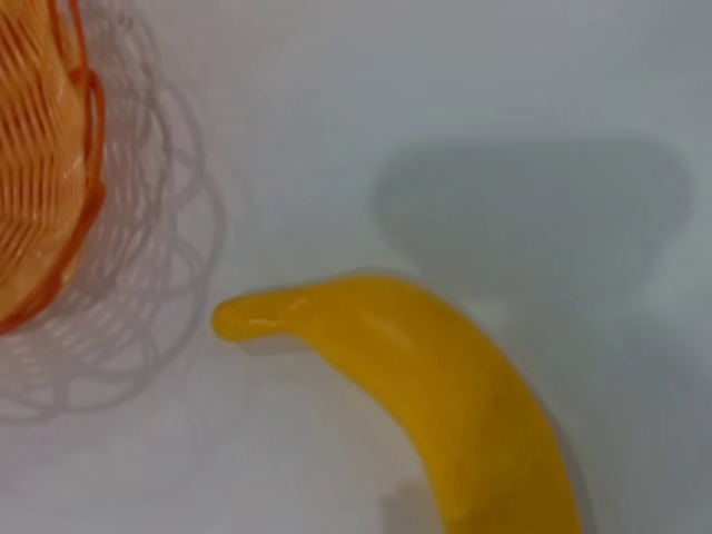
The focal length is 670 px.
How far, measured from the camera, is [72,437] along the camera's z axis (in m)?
0.203

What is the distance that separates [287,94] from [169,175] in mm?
49

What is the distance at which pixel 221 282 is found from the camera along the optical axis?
216 millimetres

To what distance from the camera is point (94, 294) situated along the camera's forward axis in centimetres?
21.3

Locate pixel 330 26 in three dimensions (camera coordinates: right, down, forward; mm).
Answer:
(-11, -86, 239)

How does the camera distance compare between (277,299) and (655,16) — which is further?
(655,16)

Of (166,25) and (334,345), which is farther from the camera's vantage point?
(166,25)

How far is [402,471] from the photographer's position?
20.2 centimetres

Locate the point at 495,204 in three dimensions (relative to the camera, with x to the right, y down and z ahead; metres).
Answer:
(0.044, -0.021, 0.224)

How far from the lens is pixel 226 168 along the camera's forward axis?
0.225 metres

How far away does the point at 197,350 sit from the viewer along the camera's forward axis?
0.210m

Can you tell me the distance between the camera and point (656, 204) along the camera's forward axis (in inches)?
8.86

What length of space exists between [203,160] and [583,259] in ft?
0.425

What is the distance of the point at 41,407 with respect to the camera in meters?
0.205

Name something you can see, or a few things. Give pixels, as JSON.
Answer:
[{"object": "banana", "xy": [445, 379]}]

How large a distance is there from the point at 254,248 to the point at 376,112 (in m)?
0.063

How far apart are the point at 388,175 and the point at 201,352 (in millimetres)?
84
